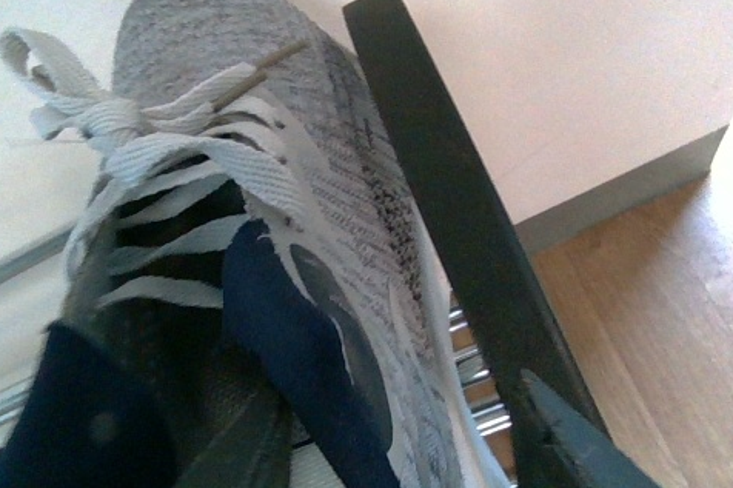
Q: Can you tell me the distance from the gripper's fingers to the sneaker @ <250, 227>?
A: 3.5 centimetres
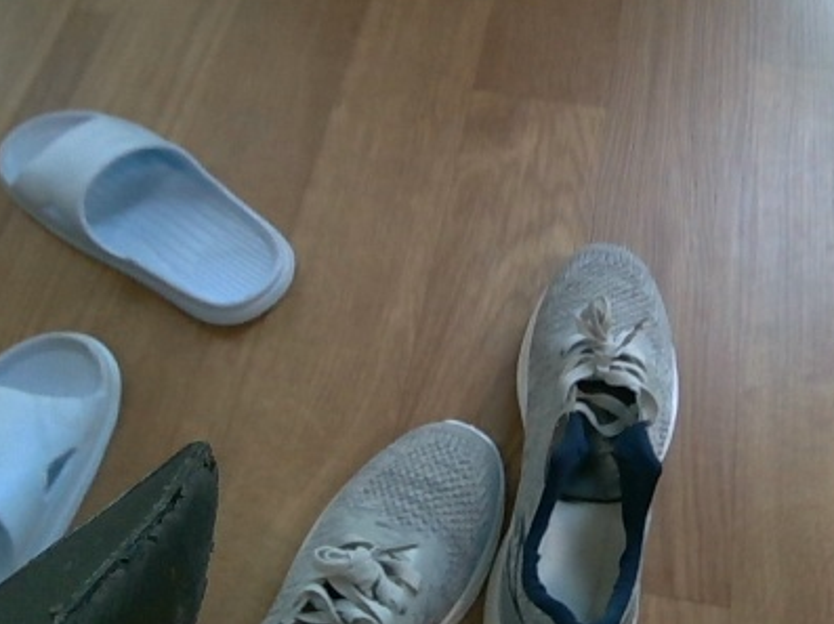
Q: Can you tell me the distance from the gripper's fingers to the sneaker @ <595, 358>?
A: 36.8 centimetres
